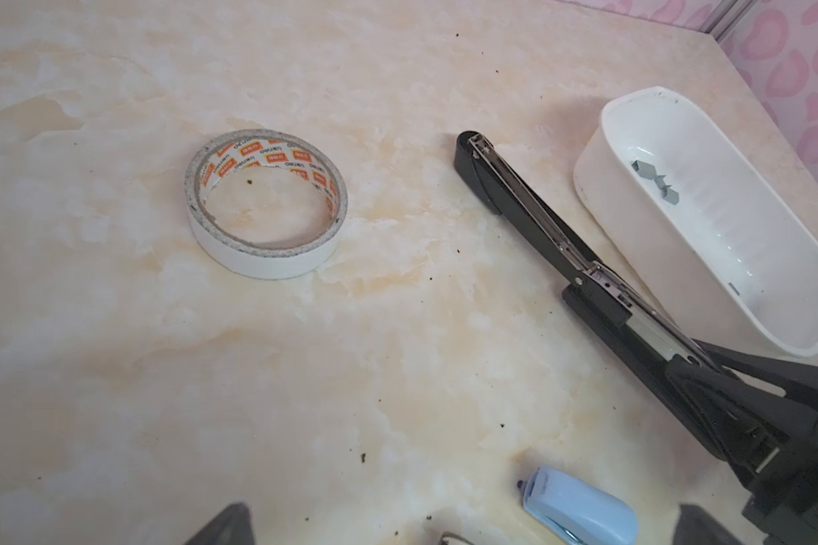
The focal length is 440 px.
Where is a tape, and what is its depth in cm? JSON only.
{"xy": [245, 150], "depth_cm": 28.5}
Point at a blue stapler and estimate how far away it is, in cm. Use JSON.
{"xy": [587, 517], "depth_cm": 23.9}
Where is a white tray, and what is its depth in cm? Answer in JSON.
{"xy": [732, 232], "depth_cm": 45.1}
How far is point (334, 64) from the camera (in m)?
0.373
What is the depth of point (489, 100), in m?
0.428
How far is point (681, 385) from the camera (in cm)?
27.7
